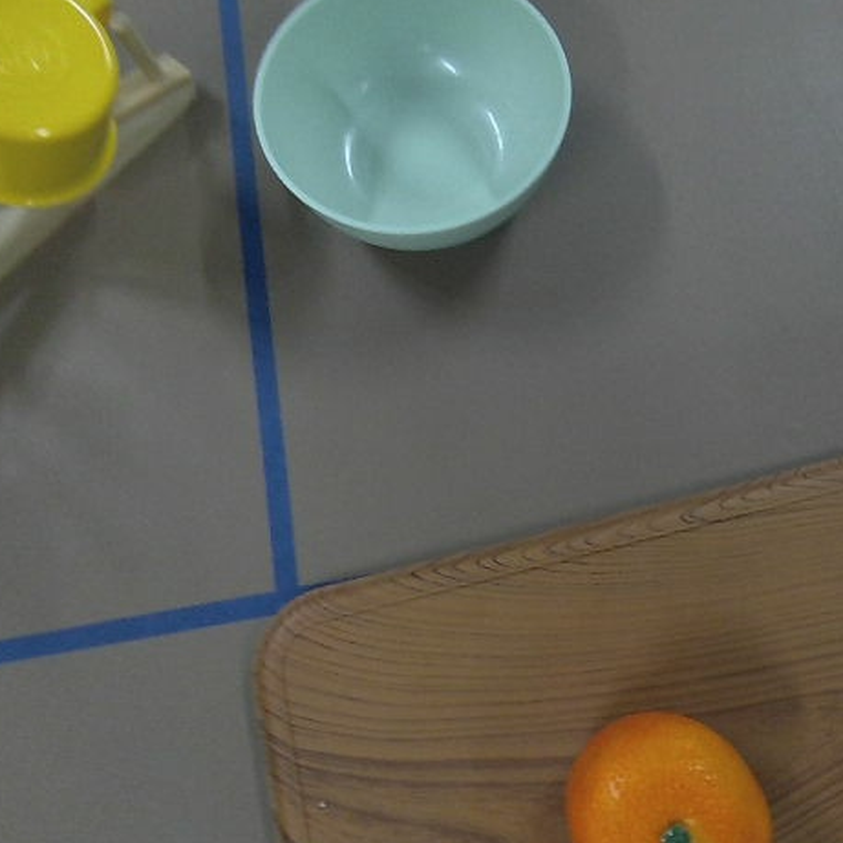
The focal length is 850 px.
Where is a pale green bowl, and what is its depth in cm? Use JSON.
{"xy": [412, 103], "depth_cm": 41.0}
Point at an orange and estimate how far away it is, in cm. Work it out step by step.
Location: (661, 790)
Opposite edges: (567, 787), (759, 787)
Apparent size = 759 - 567 = 192 px
Physical size: about 6.7 cm
Depth = focal length * physical size / apparent size = 850 * 6.7 / 192 = 29.7 cm
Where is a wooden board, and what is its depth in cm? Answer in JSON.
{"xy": [807, 608], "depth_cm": 35.3}
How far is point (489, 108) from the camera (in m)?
0.41
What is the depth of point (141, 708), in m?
0.35
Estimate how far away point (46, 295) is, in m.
0.40
